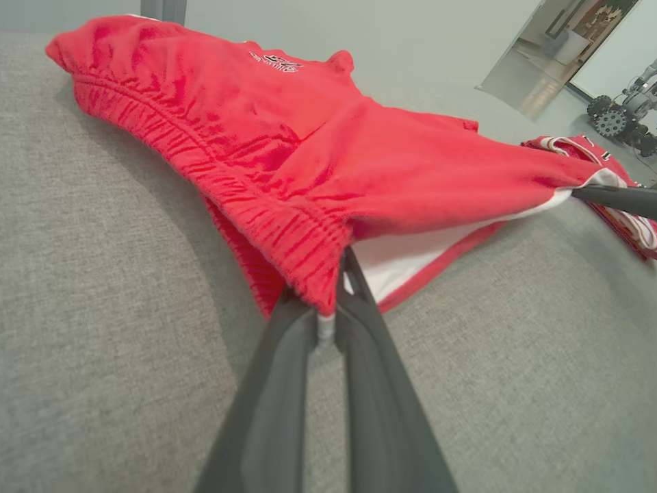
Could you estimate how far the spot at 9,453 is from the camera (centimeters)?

8.3 cm

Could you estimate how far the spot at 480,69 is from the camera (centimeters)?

105.1 cm

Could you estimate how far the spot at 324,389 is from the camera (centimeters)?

12.8 cm

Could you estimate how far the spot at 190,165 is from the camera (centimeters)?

13.9 cm

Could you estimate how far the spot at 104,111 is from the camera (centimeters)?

15.2 cm

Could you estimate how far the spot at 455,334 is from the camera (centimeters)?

17.2 cm

